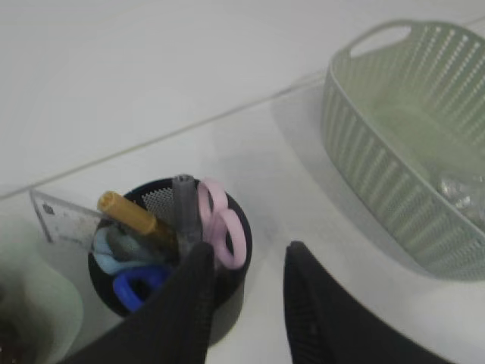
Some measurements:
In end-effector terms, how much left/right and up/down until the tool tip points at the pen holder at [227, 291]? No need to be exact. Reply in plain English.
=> Shift it 1 centimetre to the left and 5 centimetres down.
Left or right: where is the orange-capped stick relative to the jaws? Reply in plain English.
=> My answer: left.
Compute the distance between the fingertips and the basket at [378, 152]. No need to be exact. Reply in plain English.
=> The fingertips are 17 centimetres from the basket.
